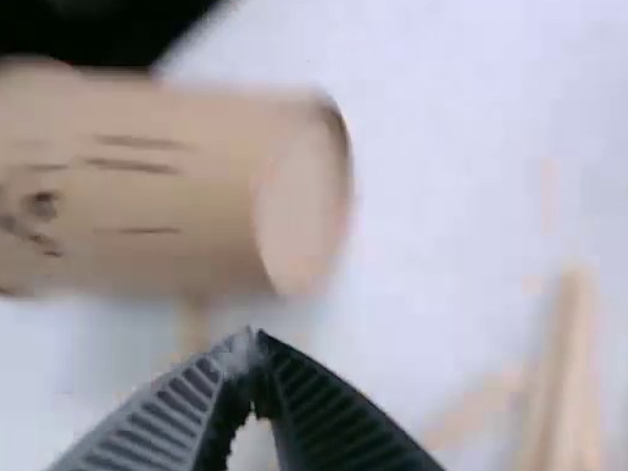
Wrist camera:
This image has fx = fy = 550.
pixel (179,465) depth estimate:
9.0 cm
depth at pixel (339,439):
9.8 cm
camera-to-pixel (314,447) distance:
9.8 cm
